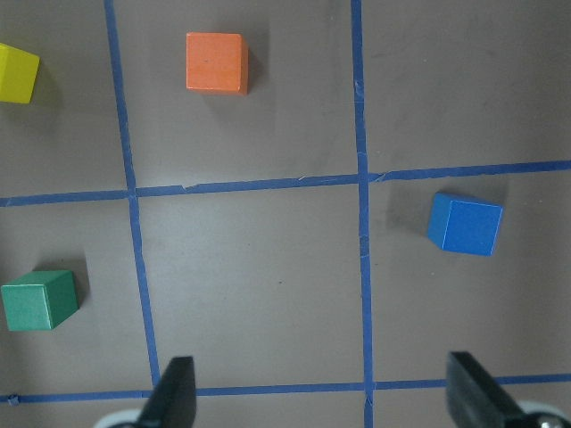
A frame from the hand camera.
The lateral and vertical move bringing the gripper in line with the yellow block located at x=19, y=64 is 269 millimeters left and 174 millimeters up.
Straight-line range from the fingertips to the green block located at x=40, y=299: 365 millimeters.
Along the tool axis, the yellow block located at x=19, y=64 sits beyond the tool tip by 253 millimeters.
